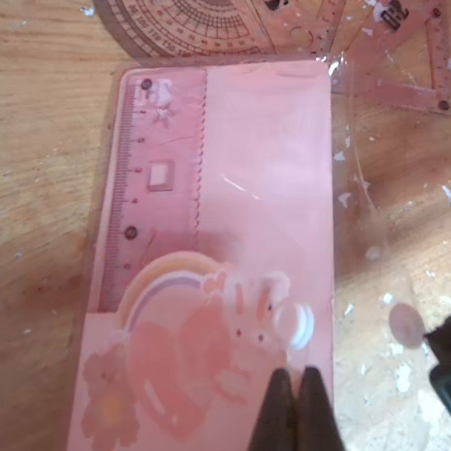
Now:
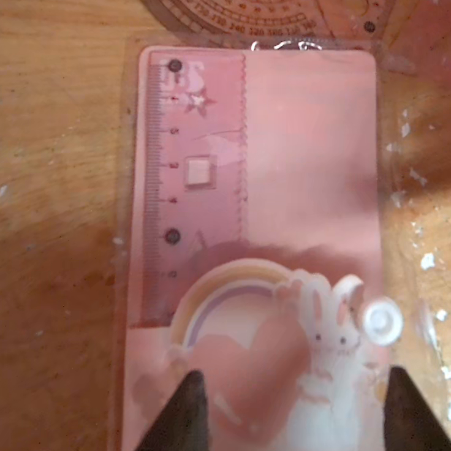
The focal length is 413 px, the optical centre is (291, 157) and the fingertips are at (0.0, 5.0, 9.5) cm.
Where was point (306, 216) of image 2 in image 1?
[258, 212]
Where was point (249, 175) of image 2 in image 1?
[204, 177]
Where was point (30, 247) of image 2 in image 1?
[18, 255]
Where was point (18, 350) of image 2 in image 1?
[9, 347]
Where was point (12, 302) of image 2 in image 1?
[2, 304]
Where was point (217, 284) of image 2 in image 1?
[157, 274]
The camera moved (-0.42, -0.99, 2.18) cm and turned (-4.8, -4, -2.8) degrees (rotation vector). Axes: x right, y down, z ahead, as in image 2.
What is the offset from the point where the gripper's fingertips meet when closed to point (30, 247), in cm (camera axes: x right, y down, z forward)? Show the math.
Same point in image 1: (18, 255)
Lens distortion: small
With the camera's turn undone = (18, 255) rotated by (4.8, 4, 2.8) degrees = (58, 204)
Shift in y = 204 - 247 = -43 px
Pixels from centre = 204 - 157 = 47 px
Depth = (focal length · move down - pixels from centre · move ahead) / shift = (413 · (-0.99) - 47 · 2.18) / (-43) = (-408.87 - 102.46) / (-43) = -511.33 / (-43) = 11.9 cm
Right of the camera ≈ -7.6 cm
Down from the camera ≈ 2.4 cm
Offset = (right, down, depth) - fingertips = (-7.6, 2.4, 11.9) - (0.0, 5.0, 9.5) = (-7.6, -2.6, 2.4) cm
Between the fingers? no
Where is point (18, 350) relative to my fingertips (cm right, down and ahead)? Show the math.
Same point in image 1: (9, 347)
Lens distortion: small
With the camera's turn undone = (9, 347) rotated by (4.8, 4, 2.8) degrees = (50, 287)
Shift in y = 287 - 350 = -63 px
Pixels from centre = 287 - 157 = 130 px
Depth = (focal length · move down - pixels from centre · move ahead) / shift = (413 · (-0.99) - 130 · 2.18) / (-63) = (-408.87 - 283.4) / (-63) = -692.27 / (-63) = 11.0 cm
Right of the camera ≈ -7.3 cm
Down from the camera ≈ 4.9 cm
Offset = (right, down, depth) - fingertips = (-7.3, 4.9, 11.0) - (0.0, 5.0, 9.5) = (-7.3, -0.1, 1.5) cm
Between the fingers? no
